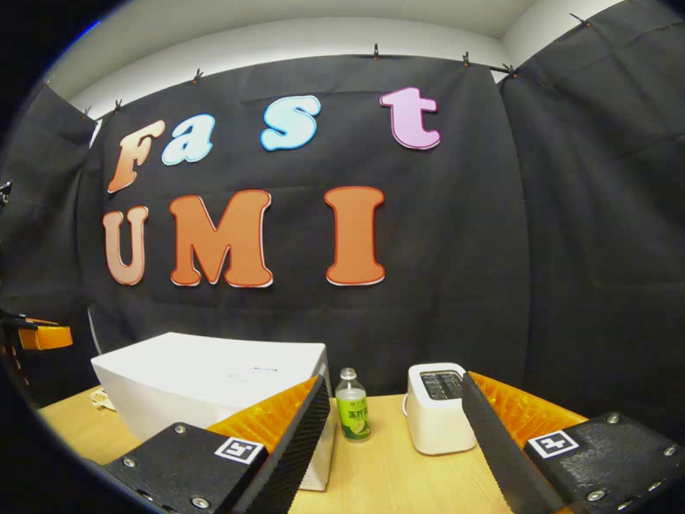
The estimated distance from the spot at pixel (x=584, y=77) to the small green-labelled plastic bottle located at (x=353, y=406) is 119 cm.
Looking through the camera, the spot at pixel (x=584, y=77) is about 42 cm away.
Seen from the camera, the small green-labelled plastic bottle located at (x=353, y=406) lies at a depth of 48 cm.
The spot at pixel (x=255, y=275) has a depth from the camera of 80 cm.
Looking through the camera, the spot at pixel (x=381, y=453) is about 43 cm away.
The depth of the spot at pixel (x=154, y=229) is 81 cm.
The spot at pixel (x=413, y=129) lies at roughly 80 cm from the camera.
Along the camera's viewing axis, the spot at pixel (x=191, y=216) is 80 cm out.
